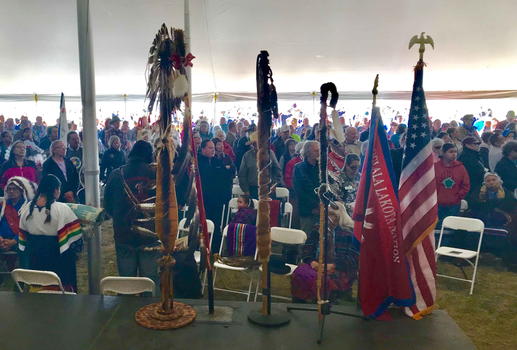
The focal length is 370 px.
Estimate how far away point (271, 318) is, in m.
2.402
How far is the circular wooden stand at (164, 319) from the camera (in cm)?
239.6
